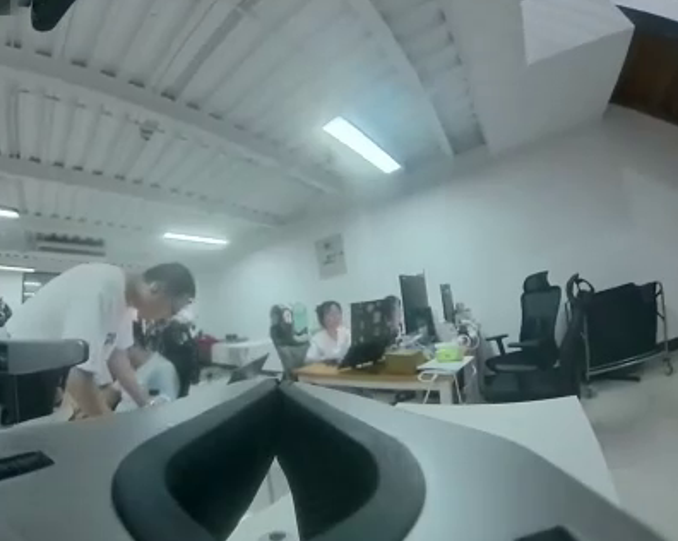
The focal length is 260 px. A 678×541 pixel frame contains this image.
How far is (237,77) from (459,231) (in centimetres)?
326.5

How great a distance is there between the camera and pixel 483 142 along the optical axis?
3.407m

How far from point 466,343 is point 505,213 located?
7.055 ft

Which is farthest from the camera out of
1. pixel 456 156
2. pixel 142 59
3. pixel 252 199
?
pixel 252 199

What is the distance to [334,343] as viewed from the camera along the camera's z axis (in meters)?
2.484

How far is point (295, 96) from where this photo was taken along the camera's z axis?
2.202 meters

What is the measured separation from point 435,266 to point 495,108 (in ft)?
6.847

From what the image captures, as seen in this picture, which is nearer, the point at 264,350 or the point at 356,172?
the point at 356,172

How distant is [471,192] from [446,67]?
1762mm

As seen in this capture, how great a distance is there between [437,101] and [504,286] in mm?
2376

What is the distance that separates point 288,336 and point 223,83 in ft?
8.398

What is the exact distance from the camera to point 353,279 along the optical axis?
4186mm

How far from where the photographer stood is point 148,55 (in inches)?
50.31

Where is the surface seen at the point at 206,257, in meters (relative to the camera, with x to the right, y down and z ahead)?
(-3.311, -0.297, 5.920)

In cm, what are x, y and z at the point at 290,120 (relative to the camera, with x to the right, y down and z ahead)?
(-47.3, -163.6, 252.3)

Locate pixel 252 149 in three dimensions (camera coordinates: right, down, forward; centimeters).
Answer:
(-91.8, -134.9, 257.2)

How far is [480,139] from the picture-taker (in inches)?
133.84

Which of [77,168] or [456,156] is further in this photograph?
[456,156]

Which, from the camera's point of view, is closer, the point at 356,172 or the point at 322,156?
the point at 322,156

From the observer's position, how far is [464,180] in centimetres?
352.8

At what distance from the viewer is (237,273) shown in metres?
5.441

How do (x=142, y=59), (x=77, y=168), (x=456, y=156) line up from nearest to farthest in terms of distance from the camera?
(x=142, y=59)
(x=77, y=168)
(x=456, y=156)

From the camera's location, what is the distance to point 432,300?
365.9 centimetres
